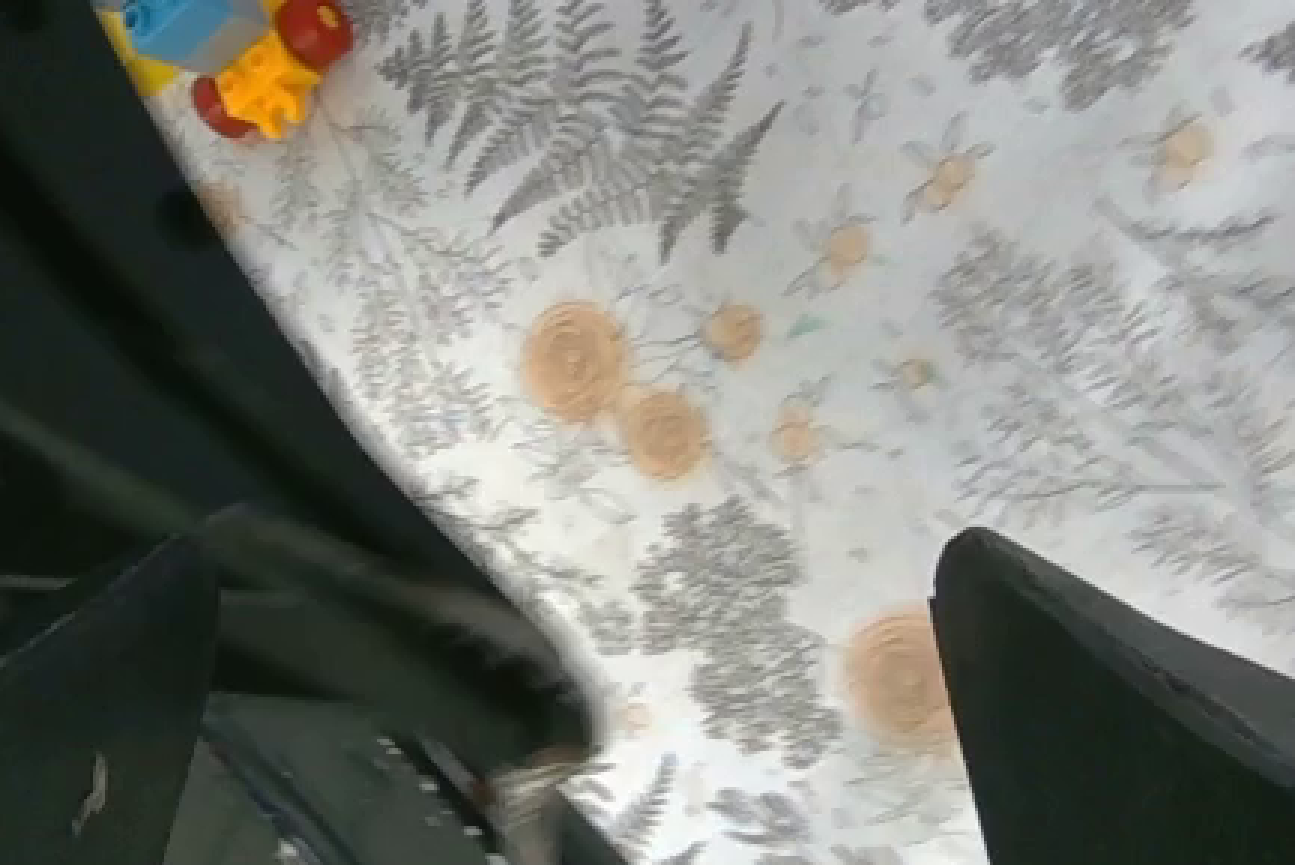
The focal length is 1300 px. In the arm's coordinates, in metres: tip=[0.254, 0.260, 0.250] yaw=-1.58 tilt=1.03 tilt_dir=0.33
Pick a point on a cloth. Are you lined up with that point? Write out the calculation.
Cloth: at (1084, 91)
Spot straight below the gripper: (1014, 513)
Offset right in the image ≈ 0.023 m
Offset up in the image ≈ 0.115 m
Image right, in the arm's axes = (cos(yaw), sin(yaw)) = (cos(-1.58), sin(-1.58)) = (-0.009, -1.000)
Image up, in the arm's axes = (-sin(yaw), cos(yaw)) = (1.000, -0.009)
Move = offset right * image right + offset up * image up = 0.023 * (-0.009, -1.000) + 0.115 * (1.000, -0.009) = (0.115, -0.024) m
Goal = tip + move = (0.254, 0.260) + (0.115, -0.024) = (0.369, 0.236) m
Distance to move = sqrt(0.115^2 + (-0.024)^2) = 0.117 m
Lined up (within 0.02 m)? 0.117 >= 0.02, so no
